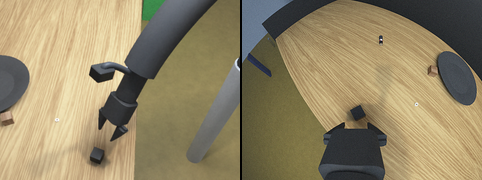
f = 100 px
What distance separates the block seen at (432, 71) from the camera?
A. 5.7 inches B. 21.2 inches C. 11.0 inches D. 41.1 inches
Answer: C
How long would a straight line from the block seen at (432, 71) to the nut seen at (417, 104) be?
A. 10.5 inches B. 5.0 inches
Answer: B
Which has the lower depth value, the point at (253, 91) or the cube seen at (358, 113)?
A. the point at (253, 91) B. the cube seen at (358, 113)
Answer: B
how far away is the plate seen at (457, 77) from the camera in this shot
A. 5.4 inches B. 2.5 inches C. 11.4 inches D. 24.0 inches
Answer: C
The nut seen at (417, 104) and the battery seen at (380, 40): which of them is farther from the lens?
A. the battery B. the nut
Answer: A
